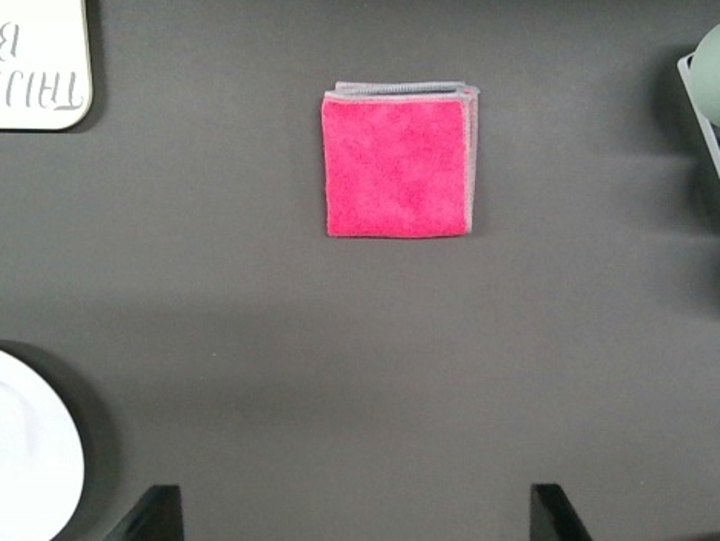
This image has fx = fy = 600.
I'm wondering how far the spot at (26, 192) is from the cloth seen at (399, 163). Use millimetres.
My estimate is 329 millimeters.
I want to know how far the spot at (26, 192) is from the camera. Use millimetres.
Approximately 535 millimeters.
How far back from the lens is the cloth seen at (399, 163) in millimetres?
About 485 millimeters from the camera.
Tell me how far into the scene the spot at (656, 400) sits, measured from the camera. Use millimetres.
511 millimeters.
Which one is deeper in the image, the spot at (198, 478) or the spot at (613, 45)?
I'd go with the spot at (198, 478).
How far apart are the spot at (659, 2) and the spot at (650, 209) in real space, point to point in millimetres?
The distance is about 160 millimeters.
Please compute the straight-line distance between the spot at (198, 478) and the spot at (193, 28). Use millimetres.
404 millimeters or so.
